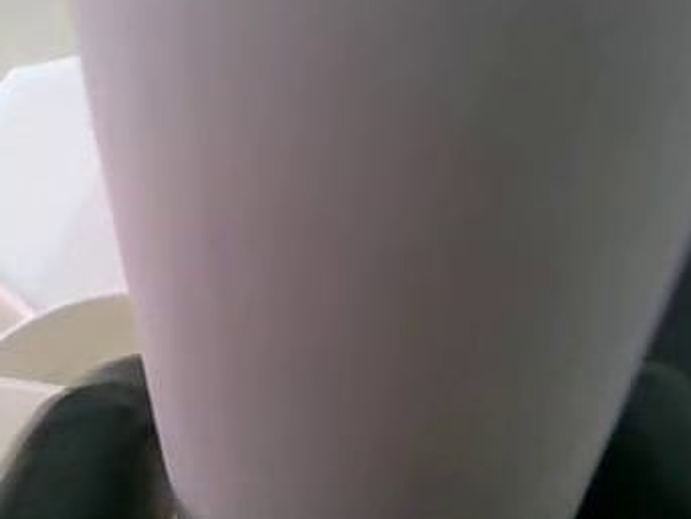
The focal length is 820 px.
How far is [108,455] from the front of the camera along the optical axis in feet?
0.208

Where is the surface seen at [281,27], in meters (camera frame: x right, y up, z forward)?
(-0.004, 0.013, 0.045)

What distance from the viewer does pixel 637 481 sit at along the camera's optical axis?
63 mm

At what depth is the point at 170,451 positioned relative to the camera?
0.060m

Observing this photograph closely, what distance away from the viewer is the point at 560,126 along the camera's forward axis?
0.047m

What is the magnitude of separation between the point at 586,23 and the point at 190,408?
0.034m

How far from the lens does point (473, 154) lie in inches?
1.87

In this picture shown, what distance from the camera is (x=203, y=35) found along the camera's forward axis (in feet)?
0.153

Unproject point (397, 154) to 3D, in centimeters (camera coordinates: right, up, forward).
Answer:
(0.3, 0.6, 4.7)

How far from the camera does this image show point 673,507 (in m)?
0.062

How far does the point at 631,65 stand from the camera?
0.046 metres

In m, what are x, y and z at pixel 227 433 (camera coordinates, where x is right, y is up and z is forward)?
(-0.008, -0.012, 0.054)

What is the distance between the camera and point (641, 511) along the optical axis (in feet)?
0.205

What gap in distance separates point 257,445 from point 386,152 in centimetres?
2.1
